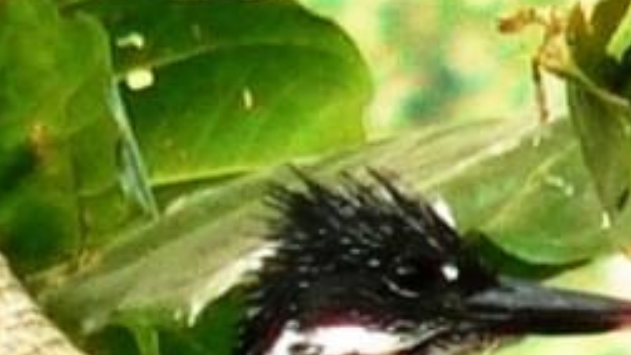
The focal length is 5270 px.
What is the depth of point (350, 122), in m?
2.63
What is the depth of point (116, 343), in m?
2.44
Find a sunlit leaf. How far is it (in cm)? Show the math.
Position in the image: (230, 79)
Edges: (81, 6), (363, 109)
Span in the image = √((363 - 81)² + (109 - 6)²) = 300 px
True span ≈ 14.8 cm
Distance from the camera = focal length · true span / span in the image = 5270 · 14.8 / 300 = 260.0 cm
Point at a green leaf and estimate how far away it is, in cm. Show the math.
Position in the image: (433, 162)
Edges: (41, 288), (584, 172)
Span in the image = √((584 - 41)² + (288 - 172)²) = 555 px
True span ≈ 23.8 cm
Distance from the camera = focal length · true span / span in the image = 5270 · 23.8 / 555 = 226.0 cm
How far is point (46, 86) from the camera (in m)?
2.42
